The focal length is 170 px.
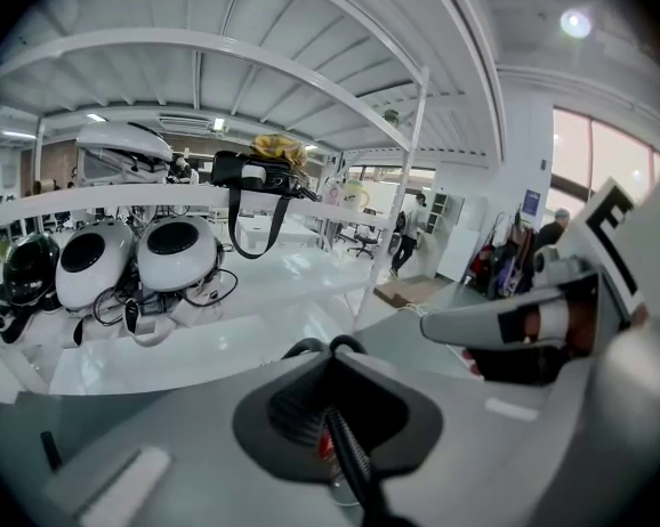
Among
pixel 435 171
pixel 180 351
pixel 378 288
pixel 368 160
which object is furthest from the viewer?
pixel 368 160

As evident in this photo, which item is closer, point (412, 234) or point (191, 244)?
point (191, 244)

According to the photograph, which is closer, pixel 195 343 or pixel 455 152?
pixel 195 343

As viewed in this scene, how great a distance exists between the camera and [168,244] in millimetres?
428

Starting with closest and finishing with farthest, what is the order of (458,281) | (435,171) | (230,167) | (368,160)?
1. (230,167)
2. (458,281)
3. (435,171)
4. (368,160)

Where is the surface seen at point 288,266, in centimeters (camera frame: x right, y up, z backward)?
(-23.5, -1.6, -95.5)

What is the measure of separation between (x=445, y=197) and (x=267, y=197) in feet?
12.52

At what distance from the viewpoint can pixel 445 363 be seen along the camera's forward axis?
92.9cm

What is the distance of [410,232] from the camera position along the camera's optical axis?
3.16m

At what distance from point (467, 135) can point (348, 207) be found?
3.31m

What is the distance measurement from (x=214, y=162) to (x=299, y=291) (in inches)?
23.54

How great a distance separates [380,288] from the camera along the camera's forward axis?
7.680 ft

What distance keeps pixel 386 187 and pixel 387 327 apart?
14.113ft

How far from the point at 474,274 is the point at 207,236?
12.340 ft

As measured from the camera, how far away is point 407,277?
10.526 ft

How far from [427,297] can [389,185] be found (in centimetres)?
352.8

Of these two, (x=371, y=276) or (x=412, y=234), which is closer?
(x=371, y=276)

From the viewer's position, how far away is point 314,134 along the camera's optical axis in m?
0.93

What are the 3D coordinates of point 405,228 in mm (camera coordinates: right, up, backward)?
(1481, 685, -3184)

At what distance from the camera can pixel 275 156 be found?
48.3 centimetres

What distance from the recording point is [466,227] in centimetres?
279.5

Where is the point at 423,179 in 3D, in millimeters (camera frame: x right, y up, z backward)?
(2391, 2171, -3895)

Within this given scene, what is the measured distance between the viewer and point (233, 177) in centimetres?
45.8
